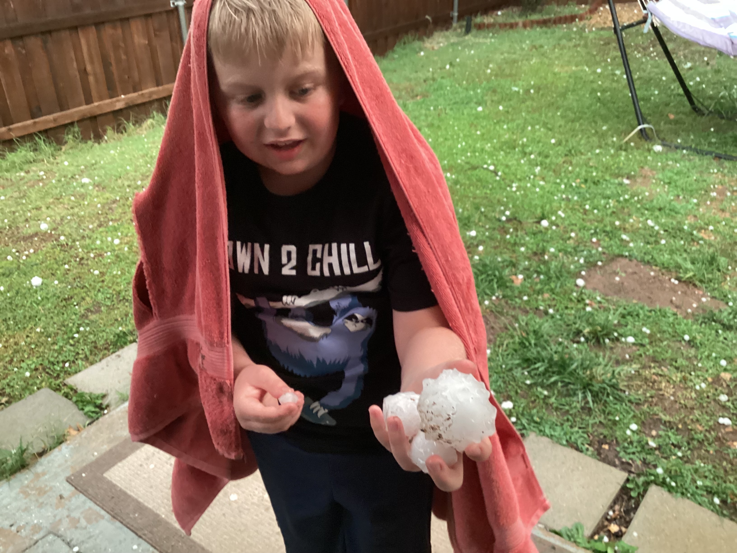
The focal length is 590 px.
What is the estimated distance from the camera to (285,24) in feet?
3.00

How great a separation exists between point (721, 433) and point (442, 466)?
1.76 m

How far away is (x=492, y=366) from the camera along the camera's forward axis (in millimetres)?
2453

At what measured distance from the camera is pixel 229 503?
1.93 meters

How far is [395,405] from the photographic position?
35.6 inches

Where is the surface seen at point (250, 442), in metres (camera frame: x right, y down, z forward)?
(-0.27, 0.38, 1.35)

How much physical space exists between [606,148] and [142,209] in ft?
13.6

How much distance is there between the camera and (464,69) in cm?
698

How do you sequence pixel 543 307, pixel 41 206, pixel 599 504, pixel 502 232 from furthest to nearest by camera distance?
pixel 41 206 → pixel 502 232 → pixel 543 307 → pixel 599 504

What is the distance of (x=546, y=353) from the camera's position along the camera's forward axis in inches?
96.9

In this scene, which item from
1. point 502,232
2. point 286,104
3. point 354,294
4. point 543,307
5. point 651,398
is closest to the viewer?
point 286,104

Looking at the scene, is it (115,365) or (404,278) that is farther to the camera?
(115,365)

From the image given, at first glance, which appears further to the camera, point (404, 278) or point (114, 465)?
point (114, 465)

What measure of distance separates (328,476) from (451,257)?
530 millimetres

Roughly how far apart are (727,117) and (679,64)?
186 cm

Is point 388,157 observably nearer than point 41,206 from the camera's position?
Yes

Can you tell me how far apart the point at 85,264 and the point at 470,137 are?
123 inches

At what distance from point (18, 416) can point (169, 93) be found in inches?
173

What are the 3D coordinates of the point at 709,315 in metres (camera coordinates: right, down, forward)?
(1.56, 0.18, 2.69)

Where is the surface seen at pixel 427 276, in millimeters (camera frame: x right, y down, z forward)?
(106, 1, 1062)

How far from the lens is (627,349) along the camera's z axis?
2.51 m

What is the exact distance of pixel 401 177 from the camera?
1.04 meters

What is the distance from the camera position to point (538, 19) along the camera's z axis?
914 cm
